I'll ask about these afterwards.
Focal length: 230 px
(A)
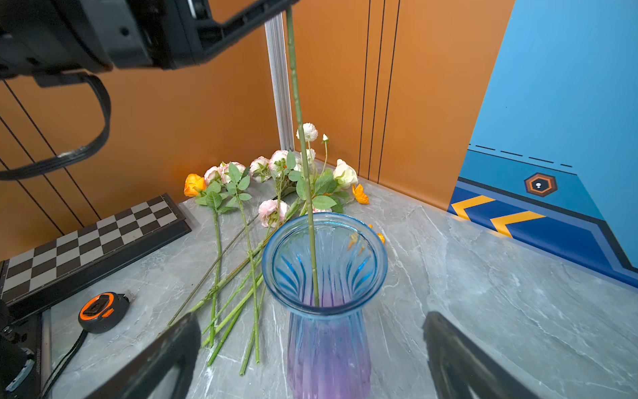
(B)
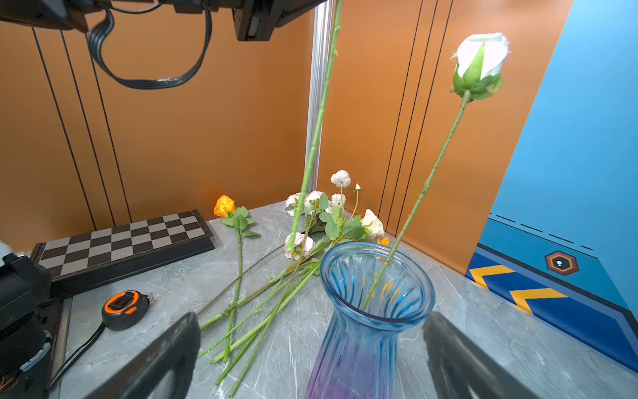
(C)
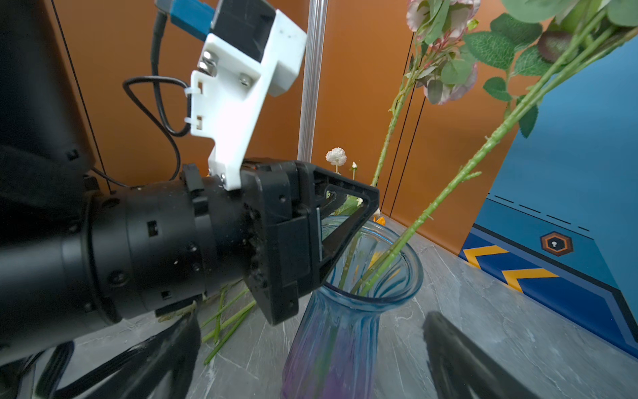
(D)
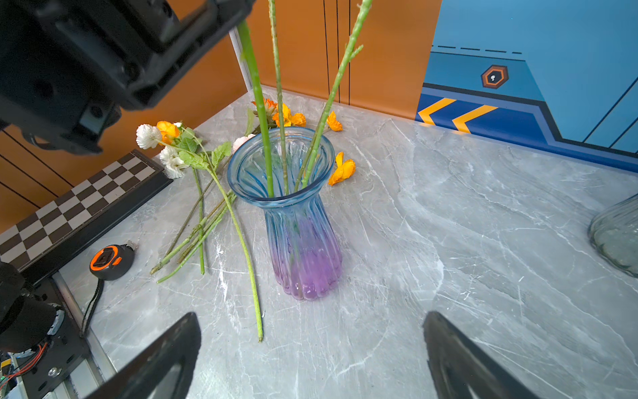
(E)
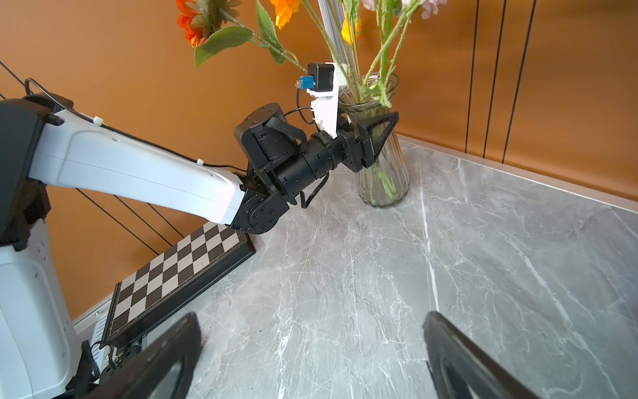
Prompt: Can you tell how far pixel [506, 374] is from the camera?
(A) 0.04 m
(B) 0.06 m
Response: B

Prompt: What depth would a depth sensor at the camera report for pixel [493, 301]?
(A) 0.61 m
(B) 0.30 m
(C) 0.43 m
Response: B

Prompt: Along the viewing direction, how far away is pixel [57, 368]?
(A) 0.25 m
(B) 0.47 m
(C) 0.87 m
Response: A

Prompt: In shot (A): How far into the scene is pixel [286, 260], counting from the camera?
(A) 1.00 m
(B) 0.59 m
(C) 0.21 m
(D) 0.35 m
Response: C

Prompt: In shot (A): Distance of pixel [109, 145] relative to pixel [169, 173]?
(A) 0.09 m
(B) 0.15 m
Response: B

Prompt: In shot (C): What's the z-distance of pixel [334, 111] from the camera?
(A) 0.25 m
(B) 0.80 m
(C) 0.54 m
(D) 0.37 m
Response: B

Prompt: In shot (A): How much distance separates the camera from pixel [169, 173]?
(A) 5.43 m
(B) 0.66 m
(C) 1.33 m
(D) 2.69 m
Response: B

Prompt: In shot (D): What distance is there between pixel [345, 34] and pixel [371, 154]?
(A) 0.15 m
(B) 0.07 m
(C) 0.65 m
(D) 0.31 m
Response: D

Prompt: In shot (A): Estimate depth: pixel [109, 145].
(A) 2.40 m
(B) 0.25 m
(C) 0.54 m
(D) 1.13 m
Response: C

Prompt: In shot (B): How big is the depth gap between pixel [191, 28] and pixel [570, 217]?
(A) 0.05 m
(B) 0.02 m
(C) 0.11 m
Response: C

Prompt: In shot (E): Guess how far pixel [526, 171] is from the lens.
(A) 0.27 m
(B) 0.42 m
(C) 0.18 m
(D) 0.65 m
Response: B

